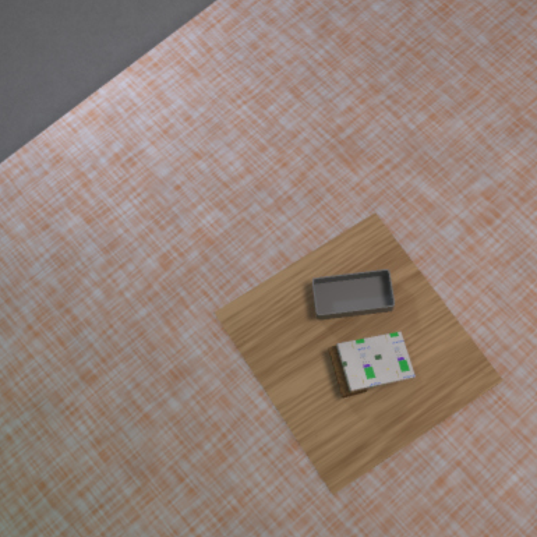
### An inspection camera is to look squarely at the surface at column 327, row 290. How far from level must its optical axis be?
88°

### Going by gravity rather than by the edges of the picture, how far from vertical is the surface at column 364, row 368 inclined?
76°

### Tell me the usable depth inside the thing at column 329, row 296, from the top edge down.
0.020 m

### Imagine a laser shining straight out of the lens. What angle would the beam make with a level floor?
68°

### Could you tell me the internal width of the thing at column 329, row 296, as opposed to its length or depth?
0.052 m

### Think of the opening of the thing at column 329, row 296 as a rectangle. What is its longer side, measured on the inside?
0.104 m

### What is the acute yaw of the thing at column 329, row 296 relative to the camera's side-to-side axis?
6°

